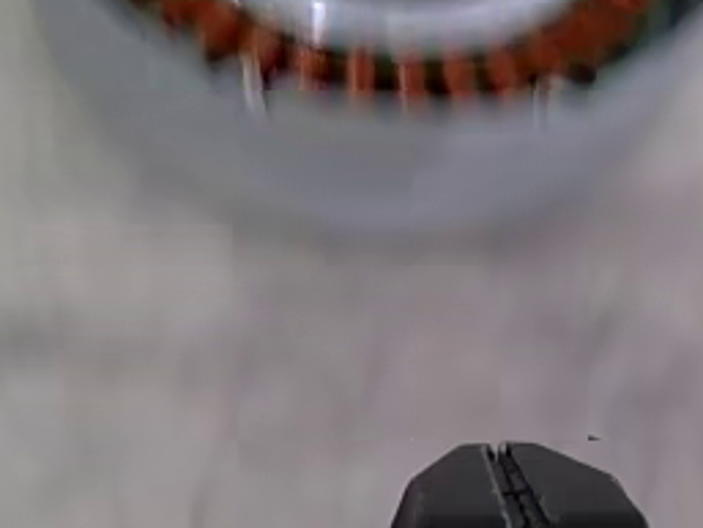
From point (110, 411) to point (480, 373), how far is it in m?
0.046

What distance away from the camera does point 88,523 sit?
0.122 meters

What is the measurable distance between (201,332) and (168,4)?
3.9cm

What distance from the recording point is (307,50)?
13.2cm

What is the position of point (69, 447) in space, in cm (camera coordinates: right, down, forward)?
(-3.3, 2.2, 12.6)

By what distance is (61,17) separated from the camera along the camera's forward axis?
140mm

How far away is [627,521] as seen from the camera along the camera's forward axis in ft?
0.247

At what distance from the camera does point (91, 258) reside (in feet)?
0.454

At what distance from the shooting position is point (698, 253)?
14.9cm

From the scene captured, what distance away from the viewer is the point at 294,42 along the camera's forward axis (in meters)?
0.132

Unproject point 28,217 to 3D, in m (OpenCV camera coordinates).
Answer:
(-0.041, -0.005, 0.140)

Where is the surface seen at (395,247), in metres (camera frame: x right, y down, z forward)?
(0.006, -0.002, 0.144)

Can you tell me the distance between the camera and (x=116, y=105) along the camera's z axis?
14.2 cm

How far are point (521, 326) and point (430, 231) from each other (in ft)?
0.057

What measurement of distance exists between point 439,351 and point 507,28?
4.1cm

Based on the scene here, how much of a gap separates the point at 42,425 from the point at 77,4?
1.95 inches

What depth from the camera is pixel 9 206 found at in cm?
14.1

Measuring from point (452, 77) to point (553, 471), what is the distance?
0.059 metres
